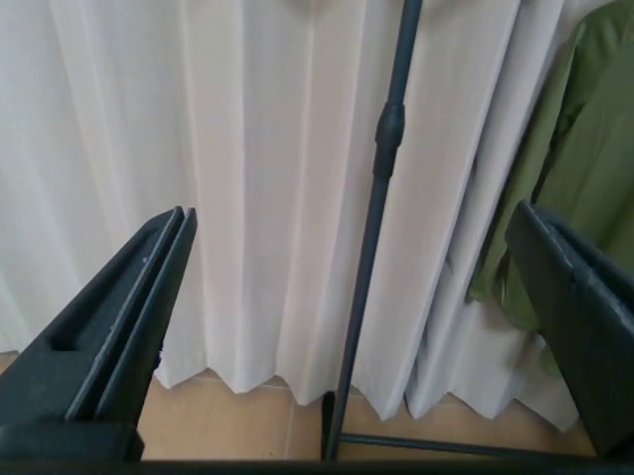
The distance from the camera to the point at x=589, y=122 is 631 millimetres.
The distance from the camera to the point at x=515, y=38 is 613 millimetres.
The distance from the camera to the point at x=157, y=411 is 1109 millimetres.
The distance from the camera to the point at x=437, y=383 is 1044 millimetres.
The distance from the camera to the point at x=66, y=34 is 679 millimetres.
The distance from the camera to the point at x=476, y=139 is 684 millimetres.
